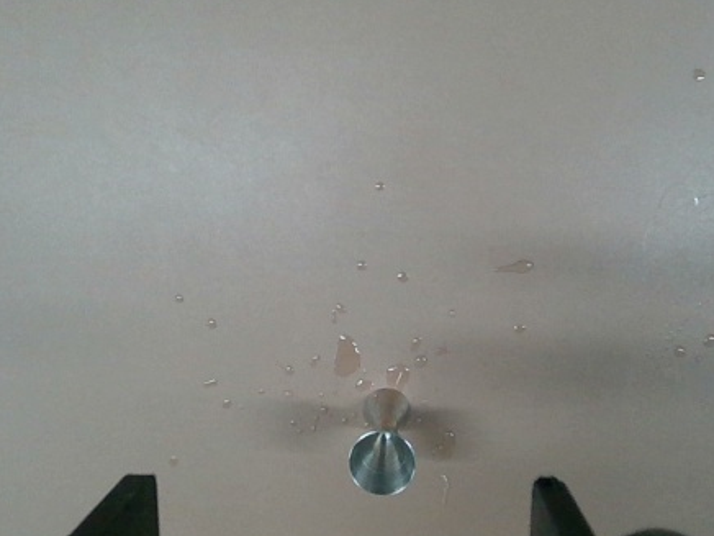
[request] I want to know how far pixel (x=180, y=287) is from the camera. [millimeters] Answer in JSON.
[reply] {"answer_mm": 562}
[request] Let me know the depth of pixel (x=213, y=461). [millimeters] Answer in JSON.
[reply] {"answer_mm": 576}
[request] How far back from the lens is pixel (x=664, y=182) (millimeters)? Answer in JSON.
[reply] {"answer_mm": 526}
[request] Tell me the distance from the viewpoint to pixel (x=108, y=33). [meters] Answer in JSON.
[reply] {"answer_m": 0.544}
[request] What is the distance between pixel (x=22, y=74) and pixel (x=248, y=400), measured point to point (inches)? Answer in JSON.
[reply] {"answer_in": 13.4}
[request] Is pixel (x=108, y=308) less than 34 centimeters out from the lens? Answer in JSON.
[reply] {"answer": false}
